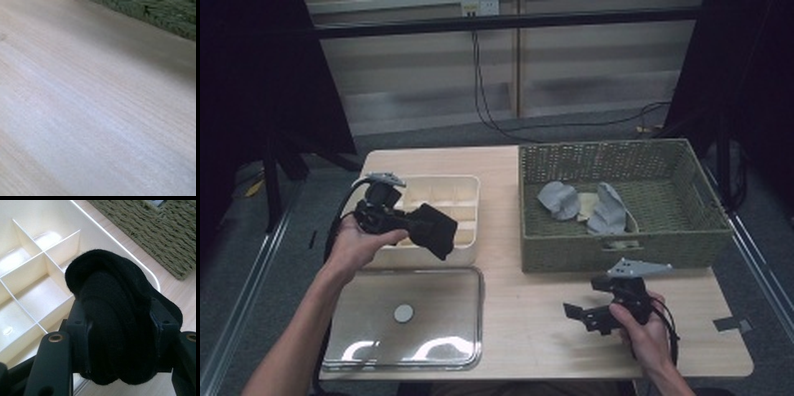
[request] Is the point at column 122, row 22 nearer than 0.4 metres to the camera or not?
(A) Yes (B) No
[reply] (A) Yes
[request] What's the length of the vector from the point at column 54, row 68 to the point at column 47, row 95?
[reply] 0.018 metres.
[request] Does the point at column 78, row 183 lie beyond 0.1 metres of the camera?
(A) Yes (B) No
[reply] (A) Yes
[request] Give the depth of the point at column 110, row 192 relative to the camera.
(A) 0.133 metres (B) 0.276 metres
[reply] (A) 0.133 metres
[request] Which one's nearer, the point at column 95, row 79 or the point at column 174, row 195?
(A) the point at column 95, row 79 (B) the point at column 174, row 195
[reply] (B) the point at column 174, row 195
